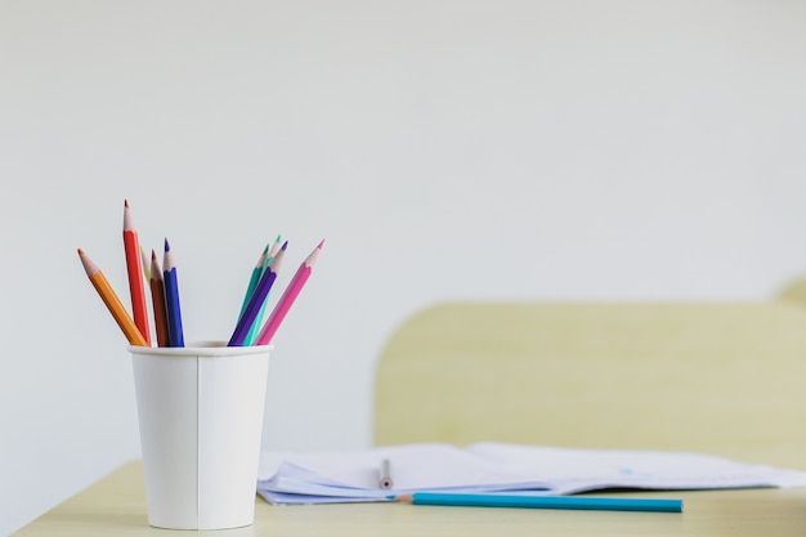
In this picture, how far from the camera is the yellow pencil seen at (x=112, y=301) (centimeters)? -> 88.6
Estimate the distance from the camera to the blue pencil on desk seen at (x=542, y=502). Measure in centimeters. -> 99.7
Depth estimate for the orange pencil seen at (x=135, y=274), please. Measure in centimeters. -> 89.8
